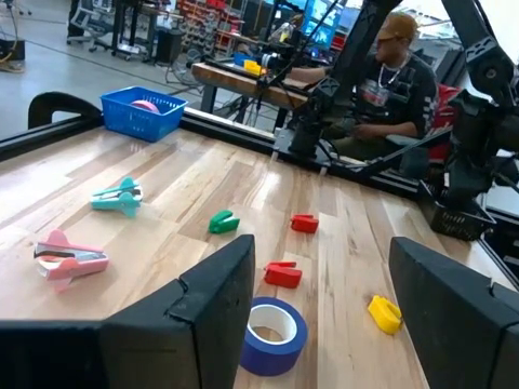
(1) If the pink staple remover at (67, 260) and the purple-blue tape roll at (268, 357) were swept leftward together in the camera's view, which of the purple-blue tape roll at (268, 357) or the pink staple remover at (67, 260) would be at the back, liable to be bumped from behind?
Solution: the purple-blue tape roll
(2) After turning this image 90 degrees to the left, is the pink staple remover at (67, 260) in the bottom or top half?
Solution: bottom
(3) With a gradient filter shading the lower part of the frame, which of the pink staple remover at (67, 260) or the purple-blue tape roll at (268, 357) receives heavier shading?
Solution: the purple-blue tape roll
